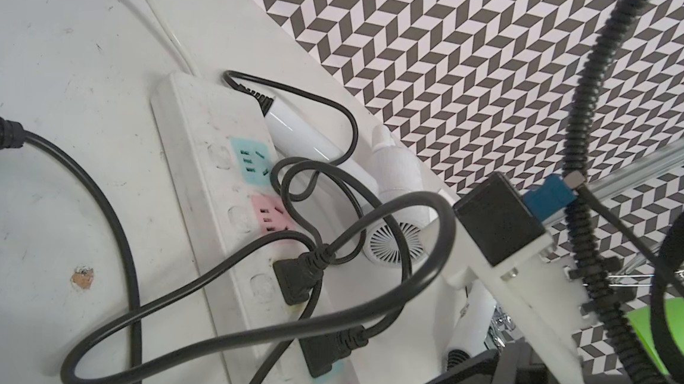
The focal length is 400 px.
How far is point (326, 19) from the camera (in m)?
0.518
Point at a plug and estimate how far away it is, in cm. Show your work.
Location: (324, 348)
Edge pixels: (304, 359), (366, 343)
Size in pixels = sqrt((366 - 304)**2 + (359 - 343)**2) = 64 px
Actual size ~ 3.8 cm
Distance from the camera = focal length * actual size / size in pixels = 400 * 3.8 / 64 = 23.8 cm
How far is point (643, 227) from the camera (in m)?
0.829
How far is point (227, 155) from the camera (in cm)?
27.8
